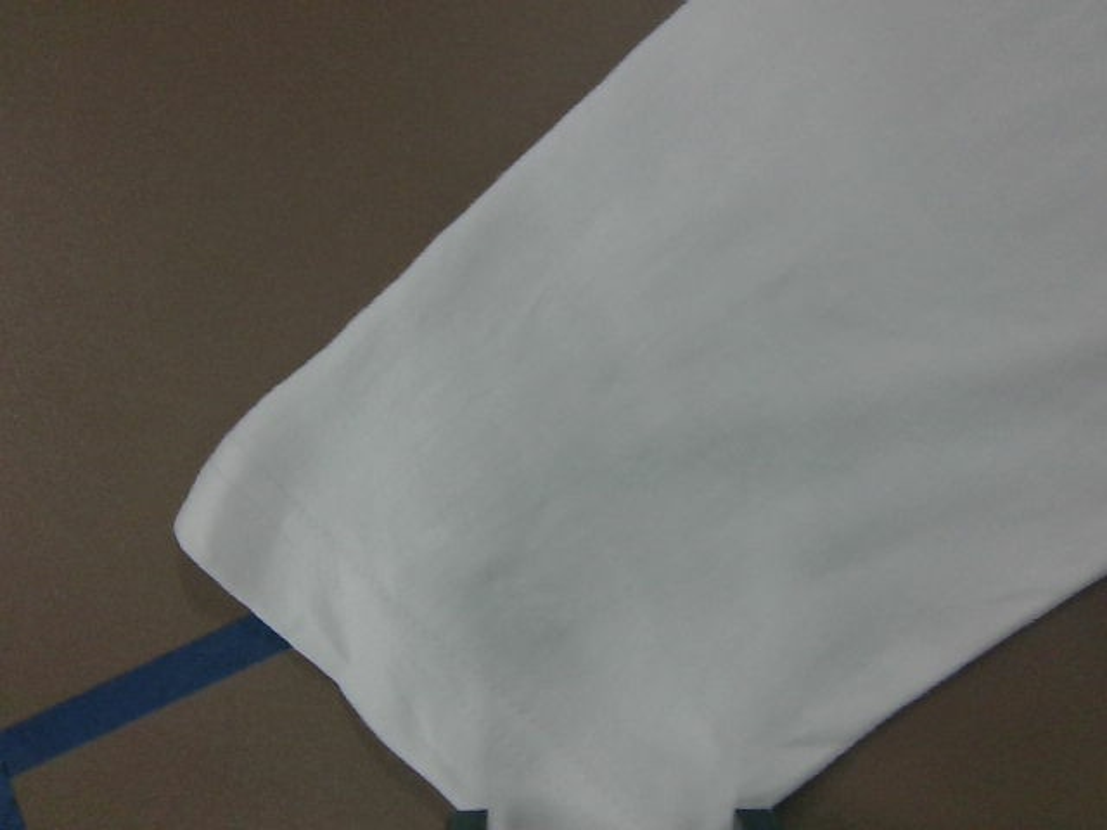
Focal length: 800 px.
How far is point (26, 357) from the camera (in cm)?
18.3
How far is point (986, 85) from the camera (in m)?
0.177
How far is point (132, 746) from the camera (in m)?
0.171
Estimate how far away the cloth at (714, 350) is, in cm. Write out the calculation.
Actual size ≈ 14.4 cm
Endpoints: (528, 152), (991, 644)
Size in the image = √((991 - 528)² + (644 - 152)²) = 676 px
Depth = focal length × actual size / size in the image = 800 × 14.4 / 676 = 17.0 cm
